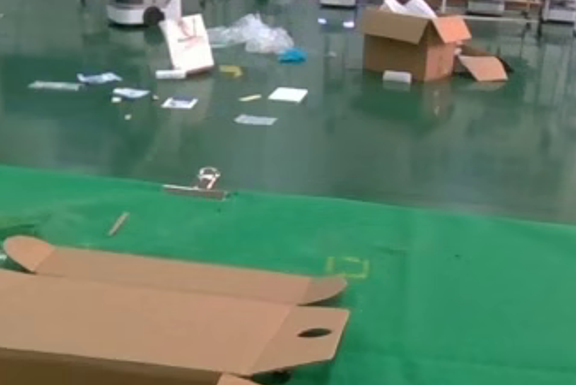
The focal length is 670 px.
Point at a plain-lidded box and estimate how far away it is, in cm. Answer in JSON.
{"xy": [417, 47], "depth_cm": 420.6}
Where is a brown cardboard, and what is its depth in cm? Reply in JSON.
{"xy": [94, 266], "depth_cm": 59.8}
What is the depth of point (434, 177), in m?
2.984
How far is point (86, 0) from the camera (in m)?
5.735
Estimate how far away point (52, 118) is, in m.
3.340
